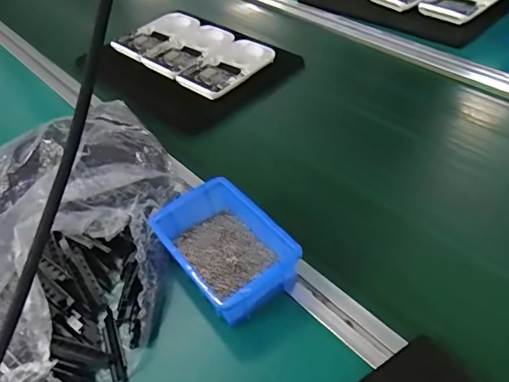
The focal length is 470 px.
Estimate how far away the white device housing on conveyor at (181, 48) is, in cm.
82.6
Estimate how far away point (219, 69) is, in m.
0.759
